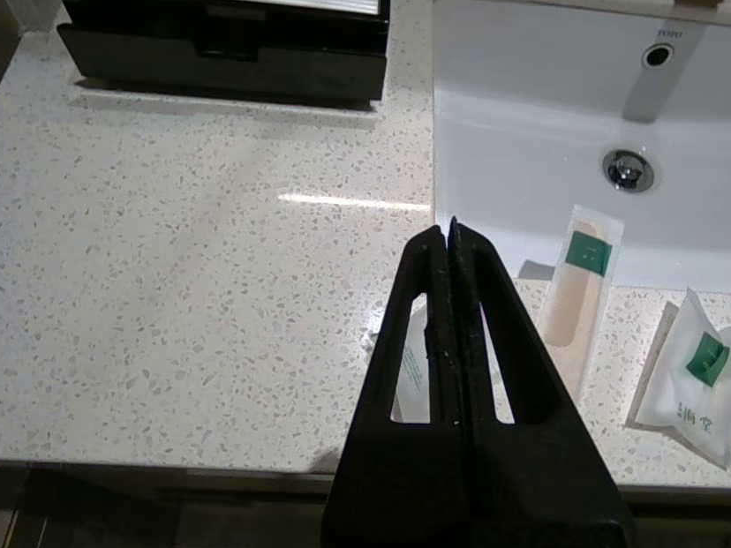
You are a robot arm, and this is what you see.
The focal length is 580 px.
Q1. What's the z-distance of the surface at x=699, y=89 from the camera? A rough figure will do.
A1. Approximately 23 inches

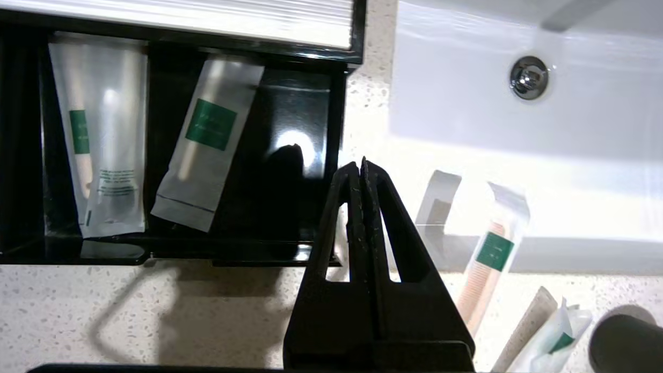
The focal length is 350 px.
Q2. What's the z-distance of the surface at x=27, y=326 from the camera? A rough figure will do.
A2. Approximately 10 inches

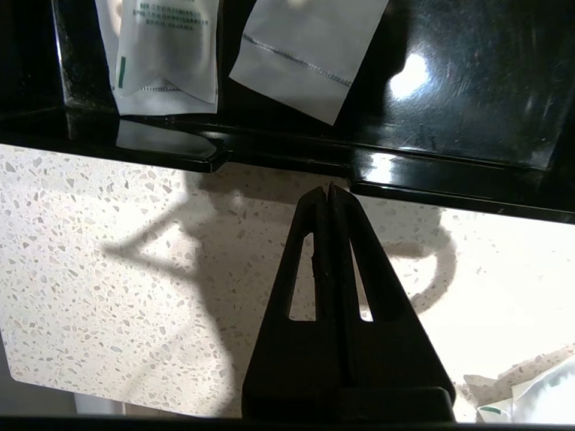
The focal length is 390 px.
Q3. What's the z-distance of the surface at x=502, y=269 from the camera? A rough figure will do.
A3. Approximately 7 inches

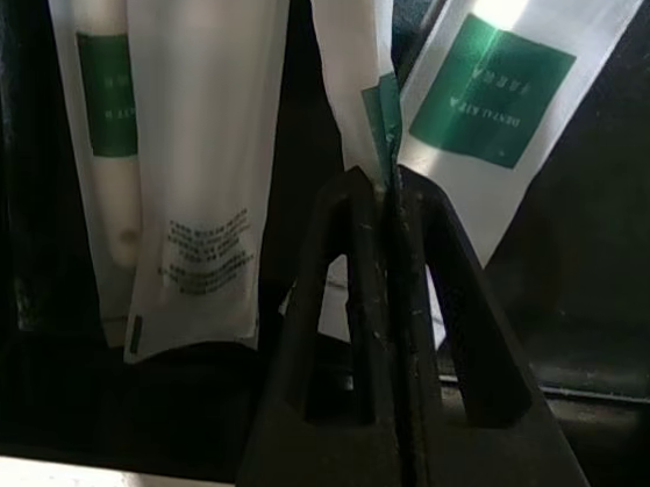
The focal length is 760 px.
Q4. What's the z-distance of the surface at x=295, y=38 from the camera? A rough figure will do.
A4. Approximately 7 inches

